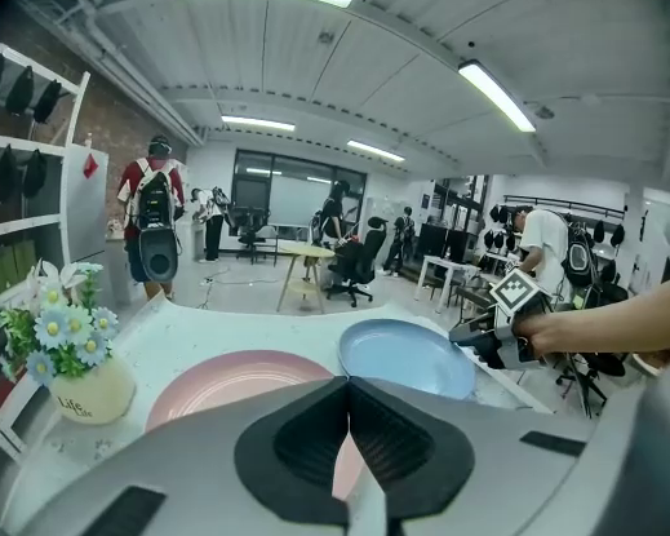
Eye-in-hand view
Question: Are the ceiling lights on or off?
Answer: The ceiling lights are on.

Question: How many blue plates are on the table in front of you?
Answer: Just one

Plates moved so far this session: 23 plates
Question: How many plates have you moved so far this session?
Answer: 23 plates

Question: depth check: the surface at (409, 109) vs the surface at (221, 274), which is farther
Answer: surface at (221, 274)

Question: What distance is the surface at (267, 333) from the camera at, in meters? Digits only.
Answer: 0.42

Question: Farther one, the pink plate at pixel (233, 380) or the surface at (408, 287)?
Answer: surface at (408, 287)

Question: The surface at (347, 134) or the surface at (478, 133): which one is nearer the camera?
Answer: surface at (478, 133)

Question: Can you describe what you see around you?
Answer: I'm in a bright, white-ceilinged workshop or office where several people are standing, some wearing backpack-like gear. In front of my gripper is a white table with a pink plate, a blue plate and a pot of flowers. Behind it are a round table, office chairs and desks, and an arm reaches in from the right holding a device with a black-and-white marker.

